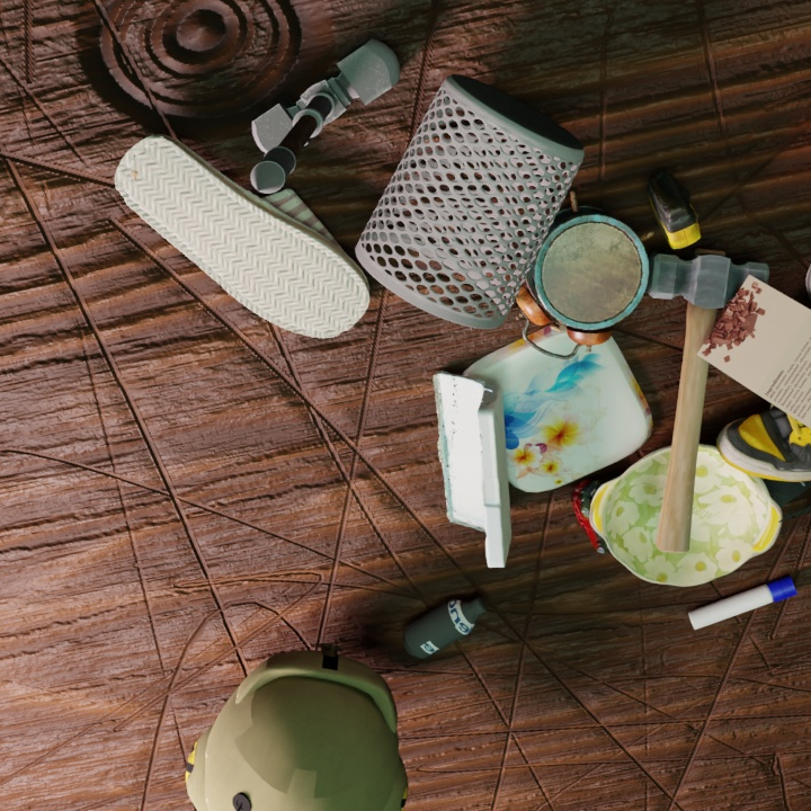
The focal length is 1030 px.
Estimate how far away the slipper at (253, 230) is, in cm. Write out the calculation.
Edge pixels: (142, 138), (356, 323)
Actual size across the view: about 27.7 cm
Size in pixels = sqrt((356 - 142)^2 + (323 - 138)^2) = 283 px
Distance from the camera = focal length * actual size / size in pixels = 1030 * 27.7 / 283 = 100.8 cm
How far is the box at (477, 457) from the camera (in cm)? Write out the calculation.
Edge pixels: (474, 378), (489, 567)
Actual size across the view: about 20.5 cm
Size in pixels = sqrt((489 - 474)^2 + (567 - 378)^2) = 190 px
Distance from the camera = focal length * actual size / size in pixels = 1030 * 20.5 / 190 = 111.1 cm
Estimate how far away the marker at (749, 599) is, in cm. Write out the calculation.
Edge pixels: (690, 622), (794, 584)
Actual size across the view: about 13.8 cm
Size in pixels = sqrt((794 - 690)^2 + (622 - 584)^2) = 111 px
Distance from the camera = focal length * actual size / size in pixels = 1030 * 13.8 / 111 = 128.1 cm
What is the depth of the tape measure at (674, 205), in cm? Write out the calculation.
Edge pixels: (659, 170), (689, 247)
Actual size across the view: about 8.1 cm
Size in pixels = sqrt((689 - 659)^2 + (247 - 170)^2) = 83 px
Distance from the camera = focal length * actual size / size in pixels = 1030 * 8.1 / 83 = 100.5 cm
